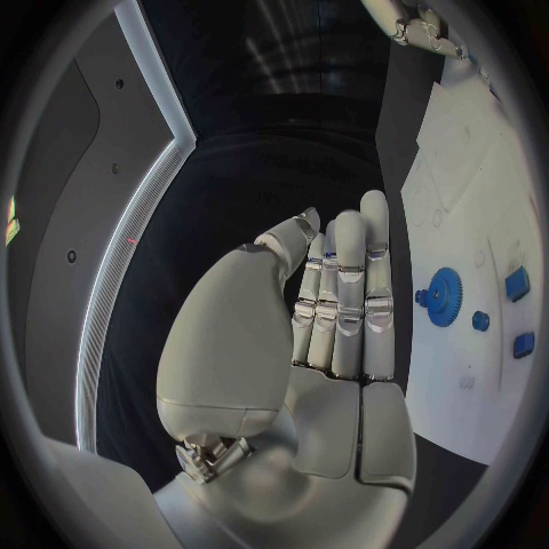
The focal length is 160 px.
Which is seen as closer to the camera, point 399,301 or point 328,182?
point 399,301

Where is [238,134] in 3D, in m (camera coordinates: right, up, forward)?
(-0.313, 0.921, 1.052)

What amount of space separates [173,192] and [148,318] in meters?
0.82

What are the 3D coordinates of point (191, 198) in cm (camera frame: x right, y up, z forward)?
(-60.8, 43.8, 96.3)

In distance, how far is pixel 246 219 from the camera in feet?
2.60

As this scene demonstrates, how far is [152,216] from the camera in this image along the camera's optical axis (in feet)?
3.47

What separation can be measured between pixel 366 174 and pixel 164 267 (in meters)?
1.30

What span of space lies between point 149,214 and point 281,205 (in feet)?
3.96

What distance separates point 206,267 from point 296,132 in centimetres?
93.2

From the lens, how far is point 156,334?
2.420ft

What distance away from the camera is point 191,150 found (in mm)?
1201

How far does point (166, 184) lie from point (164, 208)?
10.36 inches

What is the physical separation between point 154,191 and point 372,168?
1.68 m

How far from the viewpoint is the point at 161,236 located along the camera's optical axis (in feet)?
3.09

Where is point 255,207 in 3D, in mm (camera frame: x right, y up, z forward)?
(-113, 289, 798)

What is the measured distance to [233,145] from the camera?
1017mm

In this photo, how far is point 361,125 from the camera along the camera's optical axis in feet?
2.47

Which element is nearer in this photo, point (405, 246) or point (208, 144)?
point (405, 246)

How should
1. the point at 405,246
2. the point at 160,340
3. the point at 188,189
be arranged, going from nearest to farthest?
1. the point at 405,246
2. the point at 160,340
3. the point at 188,189

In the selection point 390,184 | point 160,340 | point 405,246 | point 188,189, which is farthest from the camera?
point 188,189

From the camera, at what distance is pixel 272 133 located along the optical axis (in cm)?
95.7

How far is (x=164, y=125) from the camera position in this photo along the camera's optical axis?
3.093 feet
